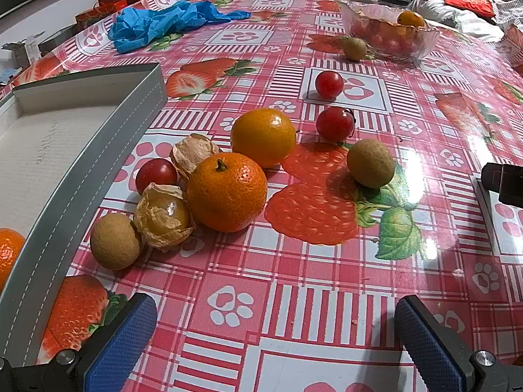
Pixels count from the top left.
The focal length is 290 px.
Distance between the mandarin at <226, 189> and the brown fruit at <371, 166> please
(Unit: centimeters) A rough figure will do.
around 7cm
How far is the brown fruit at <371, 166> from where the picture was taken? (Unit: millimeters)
around 140mm
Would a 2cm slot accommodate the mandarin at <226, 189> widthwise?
no
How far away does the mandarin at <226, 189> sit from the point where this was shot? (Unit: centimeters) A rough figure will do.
around 12cm
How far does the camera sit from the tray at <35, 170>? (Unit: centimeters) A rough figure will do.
around 16cm
